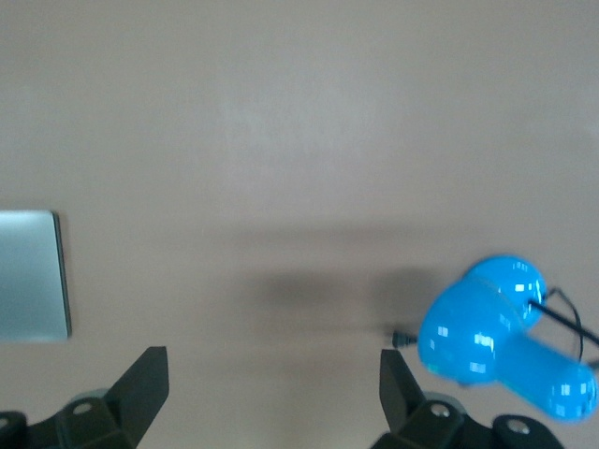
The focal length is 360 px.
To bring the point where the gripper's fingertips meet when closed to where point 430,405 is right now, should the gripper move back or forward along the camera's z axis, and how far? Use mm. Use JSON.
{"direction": "back", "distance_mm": 55}

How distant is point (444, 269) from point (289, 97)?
1.183 ft

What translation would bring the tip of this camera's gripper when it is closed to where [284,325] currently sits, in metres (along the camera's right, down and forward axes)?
(-0.017, 0.104, 0.430)

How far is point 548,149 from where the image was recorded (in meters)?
0.547

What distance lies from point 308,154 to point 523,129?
32.8 centimetres

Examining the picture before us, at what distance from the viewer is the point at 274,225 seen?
1.864ft

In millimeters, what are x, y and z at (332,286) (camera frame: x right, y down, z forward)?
(50, 98, 583)

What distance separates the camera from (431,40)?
20.65 inches

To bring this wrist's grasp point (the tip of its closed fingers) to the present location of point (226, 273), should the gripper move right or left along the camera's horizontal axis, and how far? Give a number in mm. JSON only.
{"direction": "left", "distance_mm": 110}

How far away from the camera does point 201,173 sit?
556 mm

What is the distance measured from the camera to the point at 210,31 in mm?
525

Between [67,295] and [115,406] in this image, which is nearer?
[115,406]

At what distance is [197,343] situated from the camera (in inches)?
23.58

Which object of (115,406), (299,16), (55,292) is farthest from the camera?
(55,292)

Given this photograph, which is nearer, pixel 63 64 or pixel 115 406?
pixel 115 406

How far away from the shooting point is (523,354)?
0.308 meters

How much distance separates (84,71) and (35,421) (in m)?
0.591

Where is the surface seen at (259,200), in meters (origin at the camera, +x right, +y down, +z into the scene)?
(-0.065, -0.039, 0.562)

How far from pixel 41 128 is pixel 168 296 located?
323mm

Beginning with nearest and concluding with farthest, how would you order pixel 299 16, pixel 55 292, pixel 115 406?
pixel 115 406, pixel 299 16, pixel 55 292

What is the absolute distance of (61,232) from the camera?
572mm

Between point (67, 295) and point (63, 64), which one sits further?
point (67, 295)

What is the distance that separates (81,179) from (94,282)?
16.7cm

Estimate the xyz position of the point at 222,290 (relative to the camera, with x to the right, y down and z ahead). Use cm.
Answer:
(-12.8, 10.4, 58.5)

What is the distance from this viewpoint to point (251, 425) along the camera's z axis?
62.1 cm

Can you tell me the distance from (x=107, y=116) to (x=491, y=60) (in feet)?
1.903

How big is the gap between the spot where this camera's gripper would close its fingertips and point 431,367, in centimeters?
26.2
